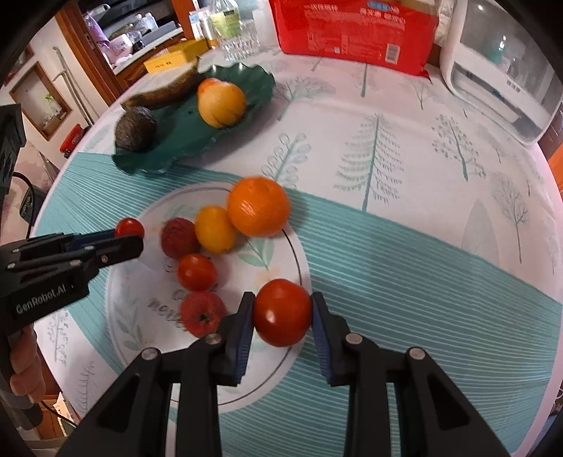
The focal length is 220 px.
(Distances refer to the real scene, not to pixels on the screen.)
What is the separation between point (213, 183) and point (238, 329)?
0.488ft

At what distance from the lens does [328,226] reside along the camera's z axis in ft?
0.536

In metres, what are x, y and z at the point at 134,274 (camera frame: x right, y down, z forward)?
(-0.140, 0.031, 0.167)

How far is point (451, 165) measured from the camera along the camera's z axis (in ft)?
0.567

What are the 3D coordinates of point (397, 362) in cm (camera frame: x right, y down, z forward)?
(4.4, 4.6, 6.4)

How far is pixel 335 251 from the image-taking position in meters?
0.156

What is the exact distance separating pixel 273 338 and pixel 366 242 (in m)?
0.099

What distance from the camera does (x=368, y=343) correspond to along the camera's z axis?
0.239 ft

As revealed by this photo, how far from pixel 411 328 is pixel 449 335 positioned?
0.131 ft

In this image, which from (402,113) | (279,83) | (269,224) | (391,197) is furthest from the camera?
(279,83)

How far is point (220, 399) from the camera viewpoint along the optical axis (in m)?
0.124

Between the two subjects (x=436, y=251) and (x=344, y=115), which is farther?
(x=344, y=115)

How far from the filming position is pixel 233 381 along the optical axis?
65 mm

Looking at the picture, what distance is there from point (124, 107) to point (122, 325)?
0.877ft

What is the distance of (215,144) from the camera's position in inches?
8.34

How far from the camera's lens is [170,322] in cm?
14.8

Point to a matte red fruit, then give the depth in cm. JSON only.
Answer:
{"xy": [203, 312], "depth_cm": 12.3}

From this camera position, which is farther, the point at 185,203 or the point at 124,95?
the point at 124,95
